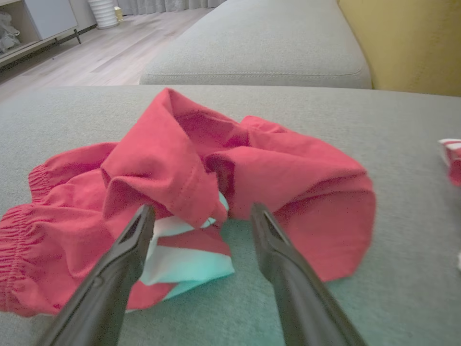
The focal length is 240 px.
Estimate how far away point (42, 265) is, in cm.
14.7
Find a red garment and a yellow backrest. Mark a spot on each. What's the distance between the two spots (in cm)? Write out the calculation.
Red garment: at (188, 154), depth ≈ 11.7 cm
Yellow backrest: at (431, 41), depth ≈ 36.4 cm
Difference across the image ≈ 45.0 cm
Depth difference = 36.4 − 11.7 = 24.7 cm
Distance = √(difference across the image² + depth difference²) = √(45.0² + 24.7²) = 51.3 cm
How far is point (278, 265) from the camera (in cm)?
7.8
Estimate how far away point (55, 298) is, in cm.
13.8
